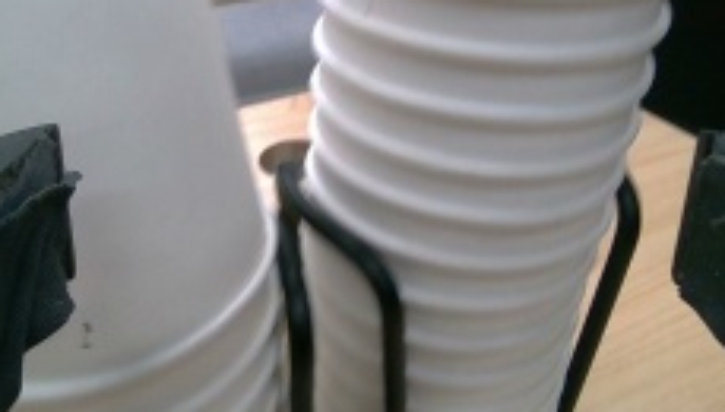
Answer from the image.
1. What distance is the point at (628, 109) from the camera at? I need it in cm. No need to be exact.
Maybe 16 centimetres.
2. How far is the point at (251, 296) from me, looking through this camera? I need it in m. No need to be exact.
It's about 0.15 metres away.
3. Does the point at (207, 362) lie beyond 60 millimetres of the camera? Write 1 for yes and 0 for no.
1
